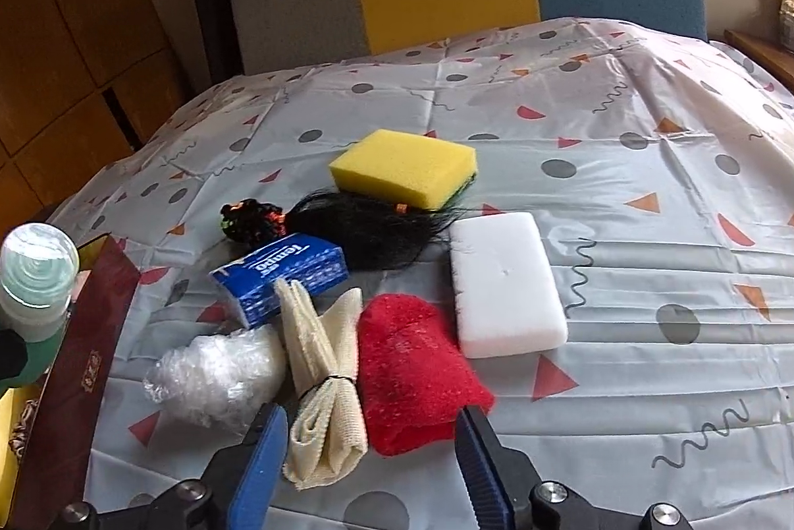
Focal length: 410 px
Operator: Is the red fuzzy cloth at (413, 376) farther from or closer to the camera than the yellow sponge? State which.
Robot: Closer.
Operator: For the blue tissue pack, the stationary target, which direction must the yellow sponge be moved horizontally in the image?
Robot: Left.
Operator: When the white sponge block at (509, 308) is moved to the blue tissue pack, does it go right or left in the photo?
Robot: Left.
Operator: Hey, quick question: would the red fuzzy cloth at (413, 376) be narrow enough for the gripper if the fingers open to 2.3 cm? (Y/N)
Robot: N.
Operator: From the white sponge block at (509, 308), is the yellow sponge down or up in the frame?
Robot: Up.
Operator: With the blue tissue pack as the fixed target, is the yellow sponge moved down or up in the image?
Robot: Down.
Operator: What displacement of the red fuzzy cloth at (413, 376), in camera-frame left/right, up/down and forward/back, would make it coincide with the white sponge block at (509, 308)?
Robot: Right: 5.4 cm, up: 3.0 cm, forward: 2.9 cm.
